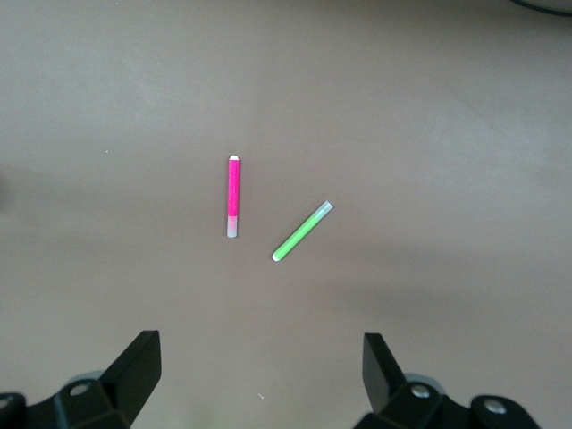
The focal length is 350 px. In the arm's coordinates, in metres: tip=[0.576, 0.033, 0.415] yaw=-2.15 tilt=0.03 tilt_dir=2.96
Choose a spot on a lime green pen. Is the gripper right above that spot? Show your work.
Lime green pen: pixel (324, 209)
Spot straight below the gripper: (275, 215)
Error right in the image ≈ 0.081 m
Error up in the image ≈ 0.009 m
Image right, in the arm's axes = (cos(yaw), sin(yaw)) = (cos(-2.15), sin(-2.15)) = (-0.547, -0.837)
Image up, in the arm's axes = (-sin(yaw), cos(yaw)) = (0.837, -0.547)
Move = error right × image right + error up × image up = 0.081 × (-0.547, -0.837) + 0.009 × (0.837, -0.547) = (-0.037, -0.073) m
New position = tip + move = (0.576, 0.033) + (-0.037, -0.073) = (0.539, -0.040) m
Distance to move = √((-0.037)² + (-0.073)²) = 0.082 m
Lined up (within 0.02 m)? 0.082 ≥ 0.02, so no
